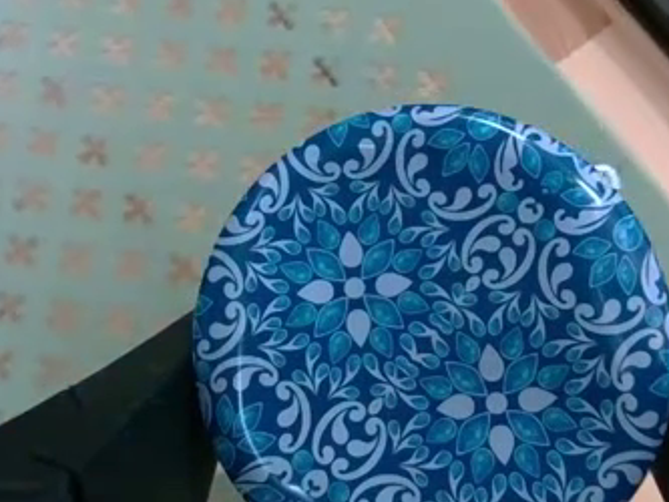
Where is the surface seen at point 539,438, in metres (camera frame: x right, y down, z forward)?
(0.025, 0.023, 0.078)

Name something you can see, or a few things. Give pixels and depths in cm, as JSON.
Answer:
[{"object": "blue patterned holder", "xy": [434, 340], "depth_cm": 8.1}]

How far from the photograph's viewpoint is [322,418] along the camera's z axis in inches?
3.19

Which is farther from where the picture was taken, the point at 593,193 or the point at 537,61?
the point at 537,61

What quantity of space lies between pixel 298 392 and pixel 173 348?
1.9cm

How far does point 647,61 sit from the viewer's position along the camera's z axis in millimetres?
289

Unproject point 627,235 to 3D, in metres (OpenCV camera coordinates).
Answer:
(0.035, -0.002, 0.077)

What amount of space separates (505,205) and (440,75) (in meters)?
0.063

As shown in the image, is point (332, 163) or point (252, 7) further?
point (252, 7)

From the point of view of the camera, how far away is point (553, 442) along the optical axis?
77mm

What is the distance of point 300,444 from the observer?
0.264 feet

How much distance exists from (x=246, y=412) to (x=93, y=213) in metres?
0.069

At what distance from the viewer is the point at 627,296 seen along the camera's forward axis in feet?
0.248

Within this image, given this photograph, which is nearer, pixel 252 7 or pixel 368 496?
pixel 368 496

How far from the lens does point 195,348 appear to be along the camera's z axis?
86 mm

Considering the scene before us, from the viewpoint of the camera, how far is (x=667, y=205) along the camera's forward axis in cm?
12.8

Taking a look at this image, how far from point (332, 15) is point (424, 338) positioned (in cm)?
8.3

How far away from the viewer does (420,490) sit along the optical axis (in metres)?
0.079
